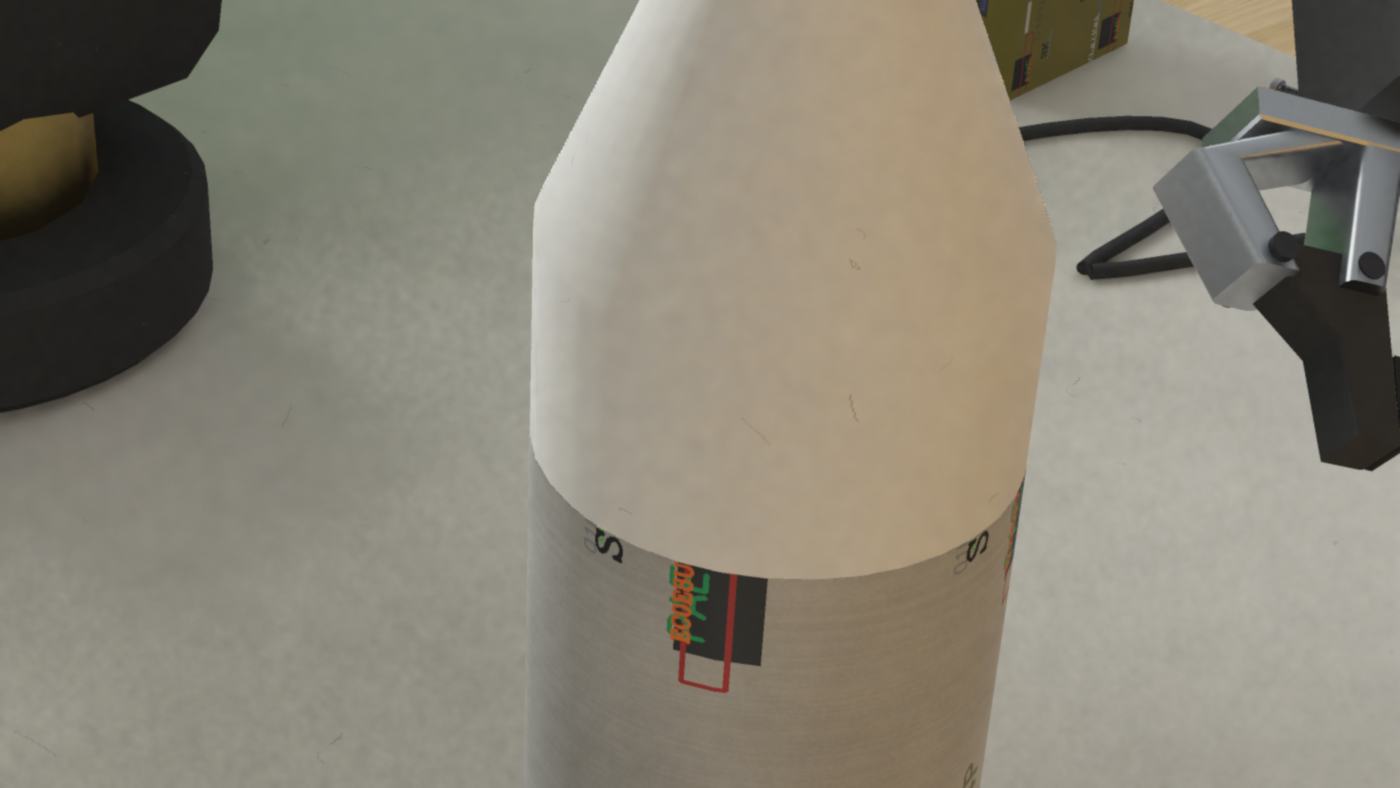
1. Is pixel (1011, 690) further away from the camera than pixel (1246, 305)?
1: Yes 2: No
1: Yes
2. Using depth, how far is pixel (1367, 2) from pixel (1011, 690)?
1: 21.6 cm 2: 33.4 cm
1: 21.6 cm
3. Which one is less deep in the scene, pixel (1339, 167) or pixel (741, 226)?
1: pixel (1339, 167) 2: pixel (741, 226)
2: pixel (741, 226)
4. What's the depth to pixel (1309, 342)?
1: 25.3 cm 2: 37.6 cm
2: 37.6 cm
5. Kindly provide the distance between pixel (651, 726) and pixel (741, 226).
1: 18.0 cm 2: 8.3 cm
2: 8.3 cm
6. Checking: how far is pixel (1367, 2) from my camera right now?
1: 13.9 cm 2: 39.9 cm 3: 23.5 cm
2: 39.9 cm
